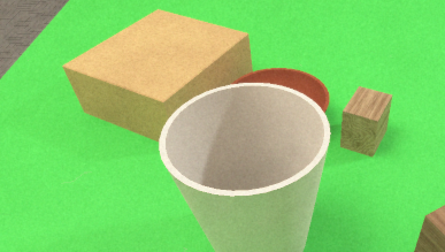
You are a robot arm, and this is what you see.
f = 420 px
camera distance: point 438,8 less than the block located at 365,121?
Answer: No
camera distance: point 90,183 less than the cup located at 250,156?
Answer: No
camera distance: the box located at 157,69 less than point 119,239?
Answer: No
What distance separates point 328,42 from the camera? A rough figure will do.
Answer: 46 centimetres
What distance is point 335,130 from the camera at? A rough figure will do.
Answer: 35 centimetres
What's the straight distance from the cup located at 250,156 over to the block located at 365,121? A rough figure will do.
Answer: 9 centimetres
